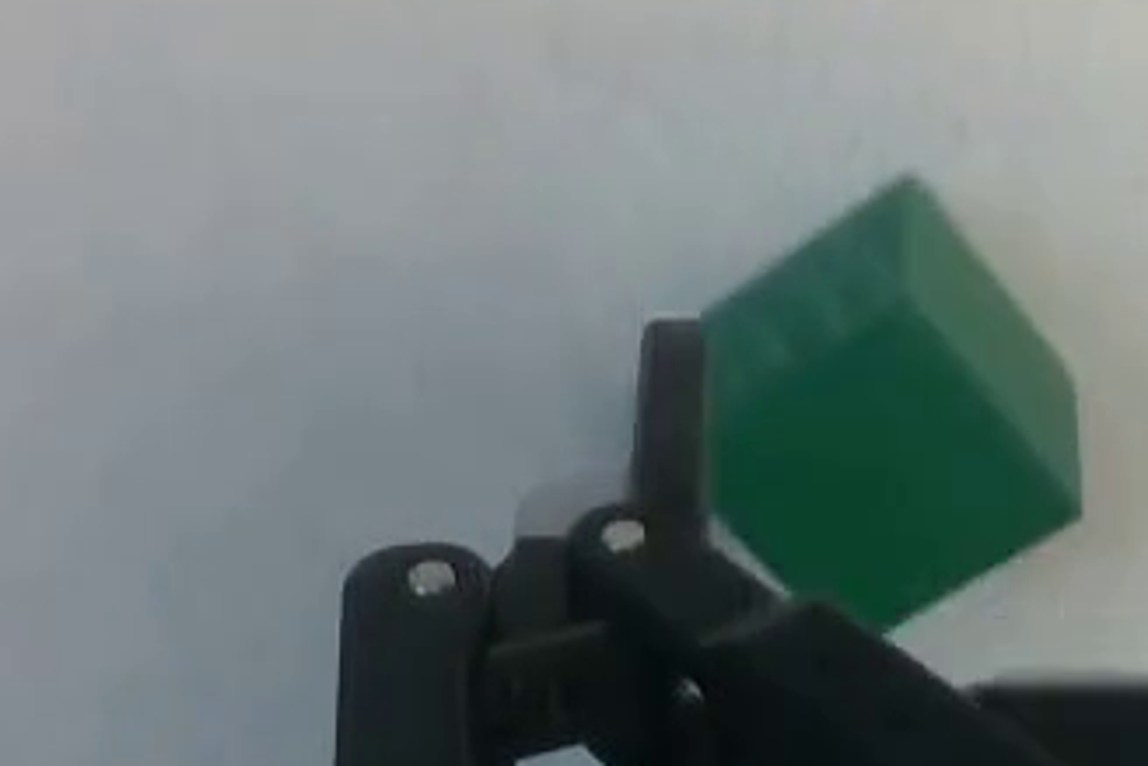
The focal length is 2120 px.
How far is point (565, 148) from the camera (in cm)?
36.4
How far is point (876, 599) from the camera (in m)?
0.35
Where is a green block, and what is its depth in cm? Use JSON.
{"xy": [897, 417], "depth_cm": 33.2}
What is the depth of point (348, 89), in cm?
36.1
